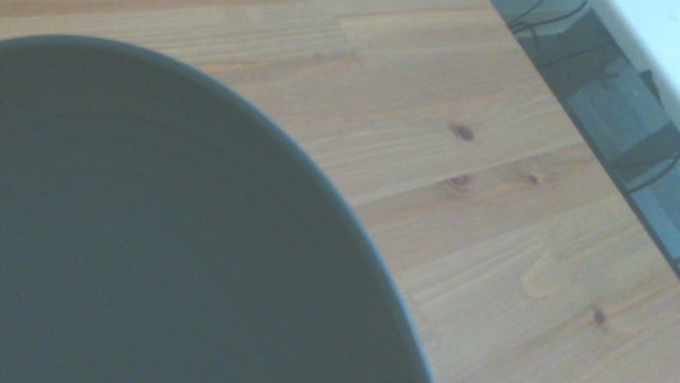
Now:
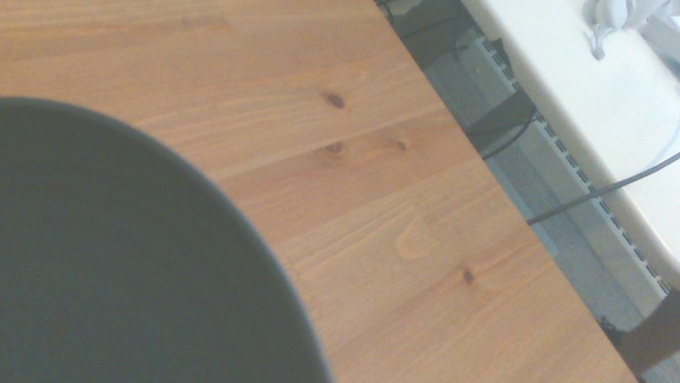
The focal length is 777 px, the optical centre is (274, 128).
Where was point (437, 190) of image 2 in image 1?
[570, 227]
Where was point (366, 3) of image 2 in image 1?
[503, 34]
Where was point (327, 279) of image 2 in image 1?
[446, 311]
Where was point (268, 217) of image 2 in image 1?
[389, 246]
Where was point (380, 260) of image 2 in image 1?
[504, 295]
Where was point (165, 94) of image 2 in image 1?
[295, 125]
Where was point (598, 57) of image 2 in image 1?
out of view
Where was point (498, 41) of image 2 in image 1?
[647, 73]
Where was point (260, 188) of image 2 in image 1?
[383, 218]
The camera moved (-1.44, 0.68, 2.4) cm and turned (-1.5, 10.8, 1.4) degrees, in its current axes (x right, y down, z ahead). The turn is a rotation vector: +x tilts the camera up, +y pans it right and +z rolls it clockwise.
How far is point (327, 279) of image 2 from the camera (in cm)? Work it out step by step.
Match in image 1: (446, 311)
Lens distortion: small
Without the rotation = (446, 311) rotated by (1.5, -10.8, -1.4) degrees = (300, 283)
Disparity in x = 300 - 327 = -27 px
Pixels from centre = 300 - 274 = 26 px
Depth = (focal length * move right - pixels from centre * move ahead) / disparity = (777 * (-1.44) - 26 * 2.4) / (-27) = (-1118.88 - 62.4) / (-27) = -1181.28 / (-27) = 43.8 cm
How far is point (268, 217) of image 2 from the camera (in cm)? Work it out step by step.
Match in image 1: (389, 246)
Lens distortion: small
Without the rotation = (389, 246) rotated by (1.5, -10.8, -1.4) degrees = (244, 223)
Disparity in x = 244 - 268 = -24 px
Pixels from centre = 244 - 274 = -30 px
Depth = (focal length * move right - pixels from centre * move ahead) / disparity = (777 * (-1.44) - (-30) * 2.4) / (-24) = (-1118.88 - (-72)) / (-24) = -1046.88 / (-24) = 43.6 cm
